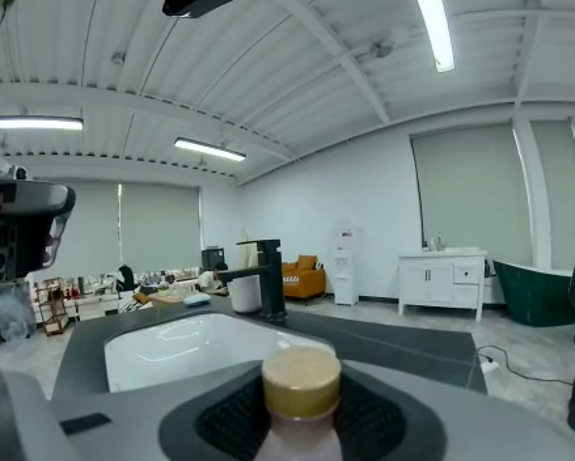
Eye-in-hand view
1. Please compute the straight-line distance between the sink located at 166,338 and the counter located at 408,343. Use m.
The 3D distance between the sink located at 166,338 and the counter located at 408,343 comes to 0.51 m.
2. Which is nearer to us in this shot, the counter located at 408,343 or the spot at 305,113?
Between the spot at 305,113 and the counter located at 408,343, the nearer to the camera turns out to be the counter located at 408,343.
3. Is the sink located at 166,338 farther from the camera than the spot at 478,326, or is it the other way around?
Measured from the camera, the farther of the sink located at 166,338 and the spot at 478,326 is the spot at 478,326.
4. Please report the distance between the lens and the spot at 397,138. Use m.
From where the picture was taken, the spot at 397,138 is about 2.66 m away.
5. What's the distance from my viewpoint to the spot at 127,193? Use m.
The spot at 127,193 is at a depth of 3.45 m.
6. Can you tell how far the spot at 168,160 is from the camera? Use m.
From the lens, the spot at 168,160 is about 3.64 m away.
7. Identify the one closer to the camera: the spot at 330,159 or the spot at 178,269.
Out of the spot at 330,159 and the spot at 178,269, closest to the camera is the spot at 330,159.
